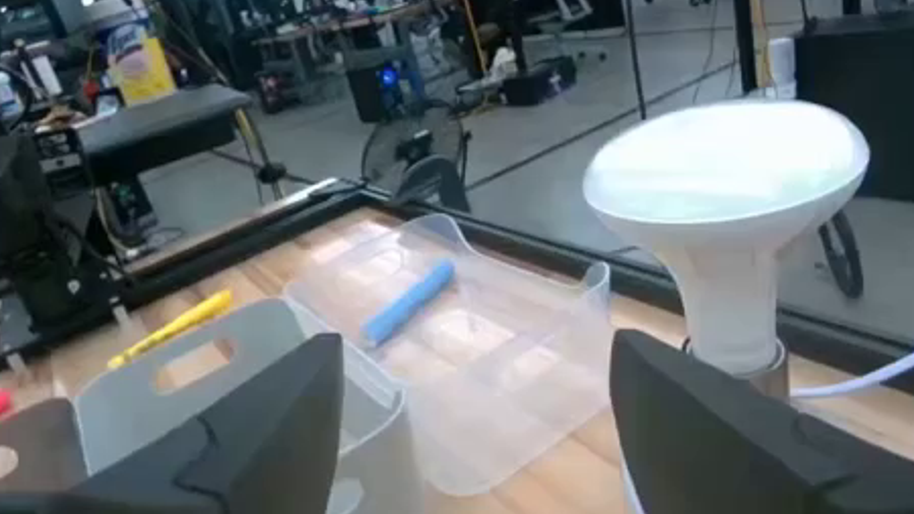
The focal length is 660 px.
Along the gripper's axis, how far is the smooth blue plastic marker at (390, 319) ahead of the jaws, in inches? 14.7 in
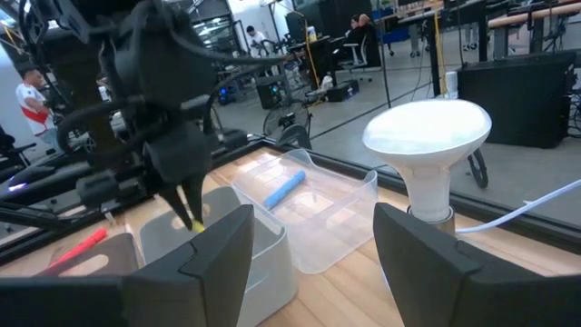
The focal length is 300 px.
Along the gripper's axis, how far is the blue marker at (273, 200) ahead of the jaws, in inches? 14.5 in
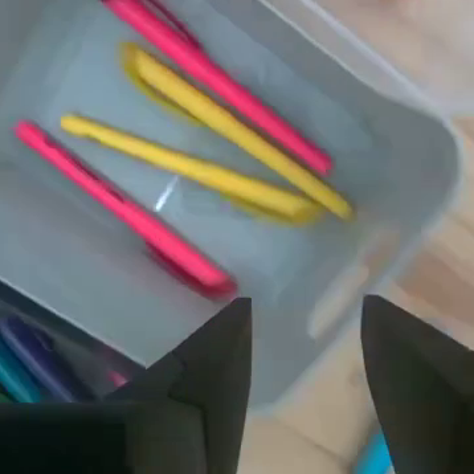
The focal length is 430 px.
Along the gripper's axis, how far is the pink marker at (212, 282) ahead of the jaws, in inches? 4.5 in
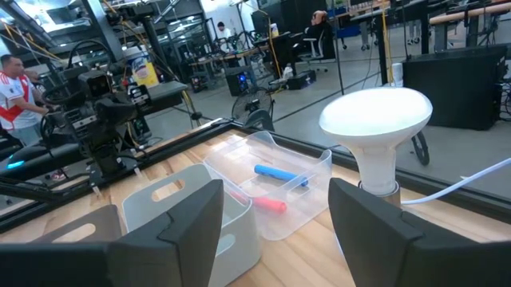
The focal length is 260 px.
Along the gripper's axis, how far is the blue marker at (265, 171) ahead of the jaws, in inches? 13.7 in
